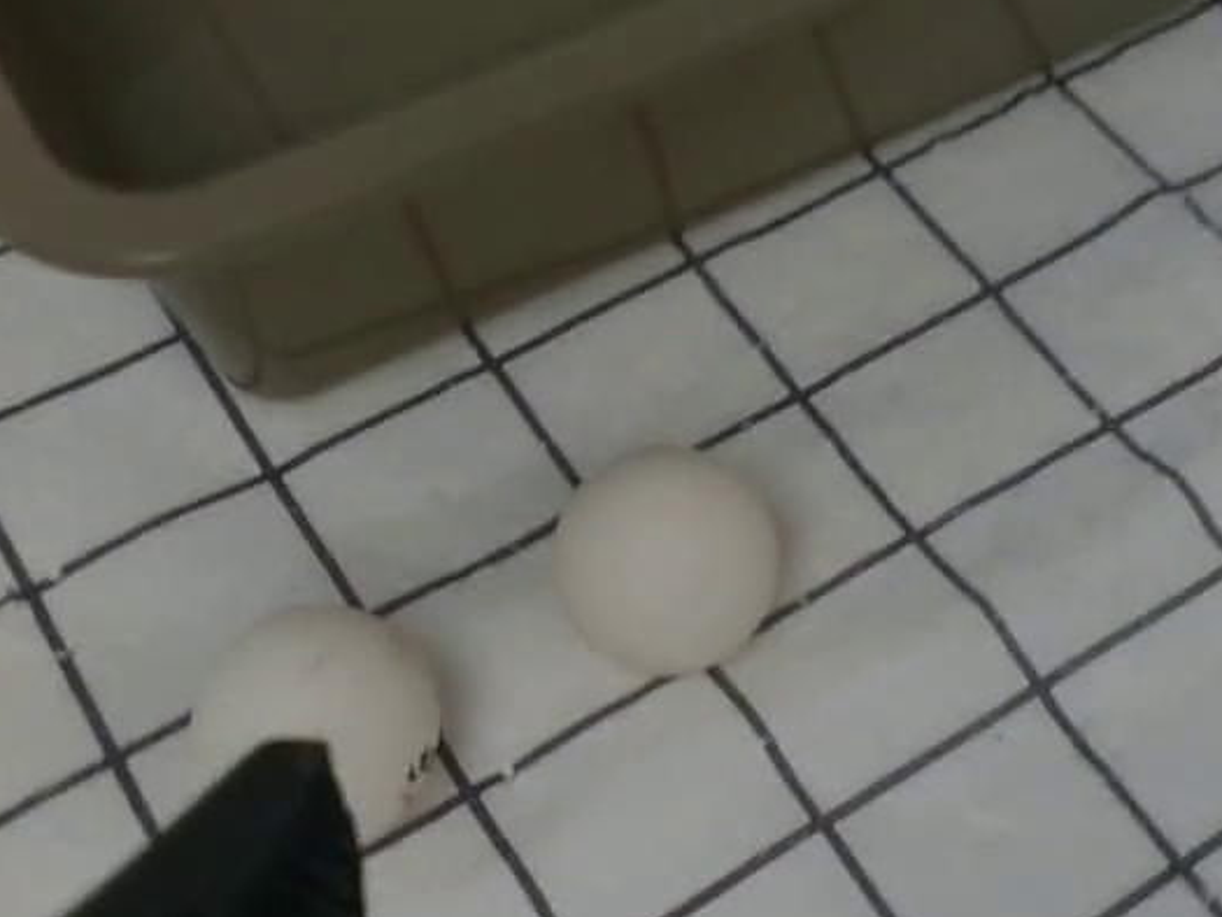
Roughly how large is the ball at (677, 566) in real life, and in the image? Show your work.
Actual size ≈ 4.0 cm
Edges: (566, 511), (770, 613)
Apparent size = √((770 - 566)² + (613 - 511)²) = 228 px
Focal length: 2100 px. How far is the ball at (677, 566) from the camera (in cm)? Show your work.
Depth = focal length · actual size / apparent size = 2100 · 4.0 / 228 = 36.8 cm
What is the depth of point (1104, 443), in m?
0.41
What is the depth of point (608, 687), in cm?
38.1
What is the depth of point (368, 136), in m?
0.34
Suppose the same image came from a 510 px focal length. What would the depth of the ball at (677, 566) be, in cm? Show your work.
Depth = focal length · actual size / apparent size = 510 · 4.0 / 228 = 8.9 cm
